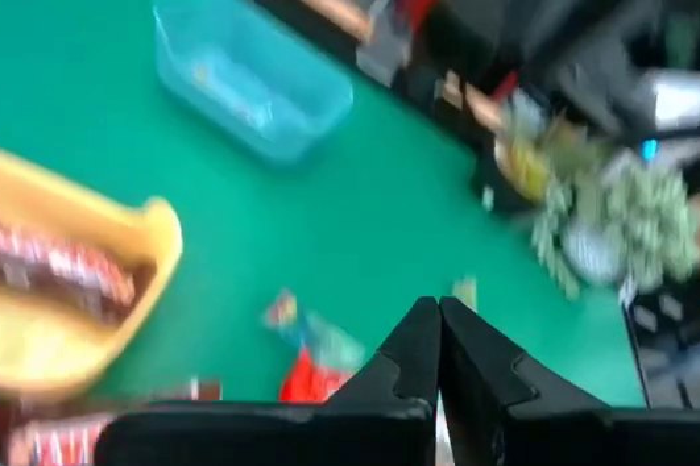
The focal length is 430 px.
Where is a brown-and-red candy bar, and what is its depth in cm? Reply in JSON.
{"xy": [54, 267], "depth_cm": 21.4}
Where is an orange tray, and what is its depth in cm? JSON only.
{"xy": [36, 350], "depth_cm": 21.2}
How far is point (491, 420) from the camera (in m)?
0.061
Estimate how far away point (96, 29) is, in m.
0.355
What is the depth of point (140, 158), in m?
0.308
